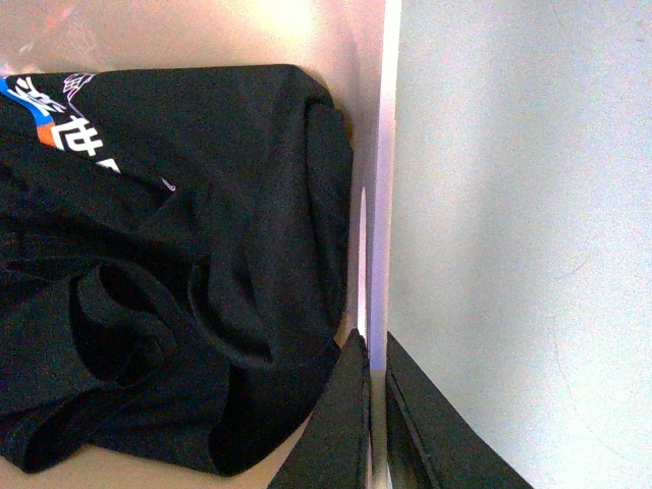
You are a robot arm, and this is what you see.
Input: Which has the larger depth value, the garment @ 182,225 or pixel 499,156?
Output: Pixel 499,156.
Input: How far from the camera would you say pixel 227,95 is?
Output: Approx. 21.8 cm.
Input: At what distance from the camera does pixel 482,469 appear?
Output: Approx. 6.1 cm.
